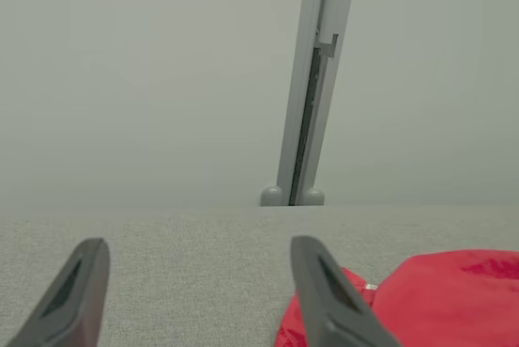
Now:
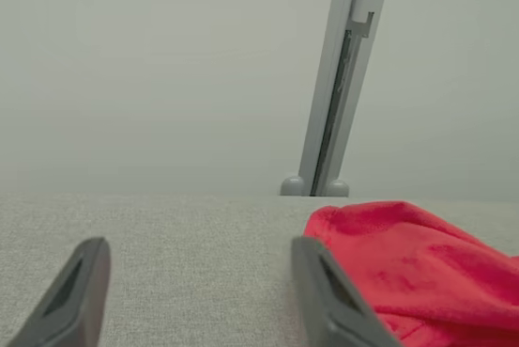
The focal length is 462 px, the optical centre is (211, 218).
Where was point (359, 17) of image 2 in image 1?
[325, 38]
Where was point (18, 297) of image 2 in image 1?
[23, 305]
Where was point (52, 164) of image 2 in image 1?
[43, 182]
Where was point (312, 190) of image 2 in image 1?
[290, 199]
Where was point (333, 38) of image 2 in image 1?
[303, 57]
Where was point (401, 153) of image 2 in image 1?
[371, 161]
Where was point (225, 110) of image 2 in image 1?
[205, 127]
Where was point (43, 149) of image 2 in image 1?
[35, 169]
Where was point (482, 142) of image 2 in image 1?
[446, 148]
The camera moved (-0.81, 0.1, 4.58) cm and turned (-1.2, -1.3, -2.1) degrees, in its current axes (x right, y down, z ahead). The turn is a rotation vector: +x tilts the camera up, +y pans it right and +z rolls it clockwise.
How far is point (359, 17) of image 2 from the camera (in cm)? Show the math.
Match in image 1: (325, 38)
Lens distortion: small
With the camera's turn undone = (325, 38) rotated by (1.2, 1.3, 2.1) degrees = (344, 30)
Disparity in x = 344 - 359 = -15 px
Pixels from centre = 344 - 211 = 133 px
Depth = (focal length × move right - pixels from centre × move ahead) / disparity = (462 × (-0.81) - 133 × 4.58) / (-15) = (-374.22 - 609.14) / (-15) = -983.36 / (-15) = 65.6 cm
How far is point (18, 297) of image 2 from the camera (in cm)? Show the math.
Match in image 1: (23, 305)
Lens distortion: small
With the camera's turn undone = (23, 305) rotated by (1.2, 1.3, 2.1) degrees = (33, 288)
Disparity in x = 33 - 18 = 15 px
Pixels from centre = 33 - 211 = -178 px
Depth = (focal length × move right - pixels from centre × move ahead) / disparity = (462 × (-0.81) - (-178) × 4.58) / 15 = (-374.22 - (-815.24)) / 15 = 441.02 / 15 = 29.4 cm
